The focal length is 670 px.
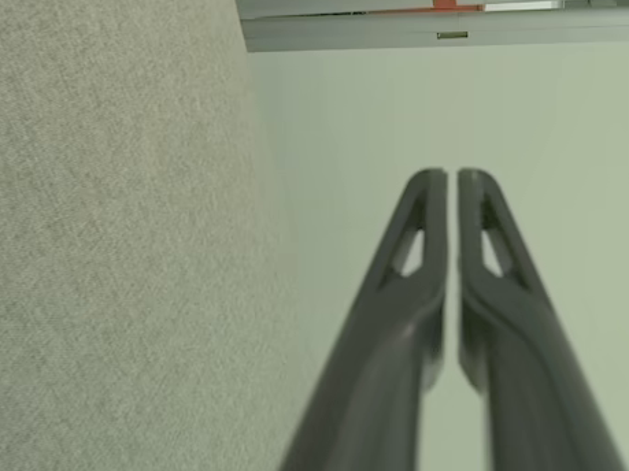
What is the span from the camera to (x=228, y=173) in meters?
0.381

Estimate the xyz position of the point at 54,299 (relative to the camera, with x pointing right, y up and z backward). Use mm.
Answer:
(-85, -20, -244)

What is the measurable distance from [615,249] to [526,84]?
0.941 ft

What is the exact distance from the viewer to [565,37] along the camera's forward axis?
0.701 meters

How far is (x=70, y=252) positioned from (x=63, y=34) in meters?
0.076

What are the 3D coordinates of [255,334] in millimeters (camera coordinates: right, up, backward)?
(-33, -57, -418)

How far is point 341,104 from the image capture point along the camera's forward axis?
31.81 inches

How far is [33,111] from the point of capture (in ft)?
0.757

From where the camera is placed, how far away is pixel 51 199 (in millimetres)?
240

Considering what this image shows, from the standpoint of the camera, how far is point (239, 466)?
1.293ft

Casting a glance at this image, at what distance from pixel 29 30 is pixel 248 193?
0.642 ft

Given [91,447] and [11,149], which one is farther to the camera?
[91,447]

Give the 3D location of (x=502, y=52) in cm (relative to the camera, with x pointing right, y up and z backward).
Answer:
(21.3, 20.9, -72.6)

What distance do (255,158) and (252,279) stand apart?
0.074 meters

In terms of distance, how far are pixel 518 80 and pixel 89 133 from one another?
59.8cm

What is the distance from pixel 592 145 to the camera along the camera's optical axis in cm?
77.8

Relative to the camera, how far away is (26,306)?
232 mm

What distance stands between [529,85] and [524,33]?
0.217 ft

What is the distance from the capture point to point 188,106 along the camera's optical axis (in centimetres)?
33.4
